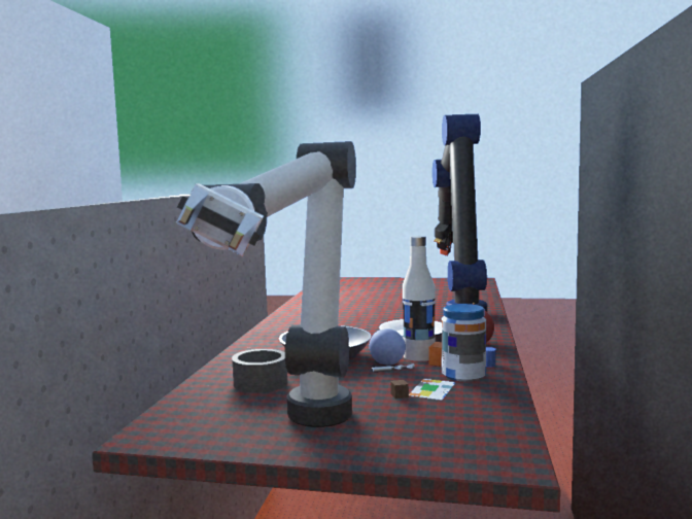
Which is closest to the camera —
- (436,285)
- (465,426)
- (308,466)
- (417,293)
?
(308,466)

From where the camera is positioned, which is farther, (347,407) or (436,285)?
(436,285)

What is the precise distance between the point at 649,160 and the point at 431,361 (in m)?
0.577

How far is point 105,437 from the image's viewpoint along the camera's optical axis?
1.201 m

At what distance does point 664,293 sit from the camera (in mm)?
1170

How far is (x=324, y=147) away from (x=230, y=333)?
3.437ft

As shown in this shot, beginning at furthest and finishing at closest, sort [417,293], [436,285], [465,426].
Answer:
[436,285]
[417,293]
[465,426]

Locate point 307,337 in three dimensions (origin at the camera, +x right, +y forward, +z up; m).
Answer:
(-0.055, 0.899, -0.110)

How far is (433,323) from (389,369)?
5.07 inches

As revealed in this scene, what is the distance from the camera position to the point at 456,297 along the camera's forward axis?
60.31 inches

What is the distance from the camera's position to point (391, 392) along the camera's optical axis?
1.019 metres

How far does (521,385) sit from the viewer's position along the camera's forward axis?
1.056 meters

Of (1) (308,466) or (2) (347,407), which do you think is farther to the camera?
(2) (347,407)

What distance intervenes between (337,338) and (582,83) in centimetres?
142.0

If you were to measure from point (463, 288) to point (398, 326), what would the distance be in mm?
202

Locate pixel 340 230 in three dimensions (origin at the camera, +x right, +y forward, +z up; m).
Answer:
(-0.009, 0.948, 0.044)

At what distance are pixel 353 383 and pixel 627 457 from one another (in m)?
0.729

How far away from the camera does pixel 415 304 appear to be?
1184 mm

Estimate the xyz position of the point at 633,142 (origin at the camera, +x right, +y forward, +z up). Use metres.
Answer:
(0.602, 1.372, 0.245)

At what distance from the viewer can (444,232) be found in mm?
1715

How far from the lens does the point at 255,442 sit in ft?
2.780

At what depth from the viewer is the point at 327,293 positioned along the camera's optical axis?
916 mm
